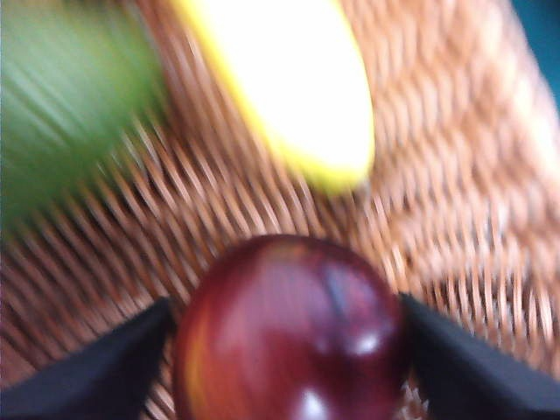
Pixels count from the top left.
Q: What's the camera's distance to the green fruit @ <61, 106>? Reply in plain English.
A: The camera is 9.0 centimeters from the green fruit @ <61, 106>.
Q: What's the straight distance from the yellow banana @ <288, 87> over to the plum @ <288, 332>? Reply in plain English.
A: Close to 6.1 centimeters.
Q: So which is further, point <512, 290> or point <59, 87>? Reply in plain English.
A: The farther one is point <512, 290>.
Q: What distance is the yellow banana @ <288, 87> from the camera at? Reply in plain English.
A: I'd estimate 10.3 centimeters.
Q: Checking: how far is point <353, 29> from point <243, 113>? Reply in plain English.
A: About 4.5 centimeters, straight-line.
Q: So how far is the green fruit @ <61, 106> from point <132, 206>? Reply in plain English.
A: About 4.8 centimeters.
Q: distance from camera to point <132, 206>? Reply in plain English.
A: Looks like 13.2 centimeters.
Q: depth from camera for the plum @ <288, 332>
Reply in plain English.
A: The plum @ <288, 332> sits about 8.9 centimeters away.
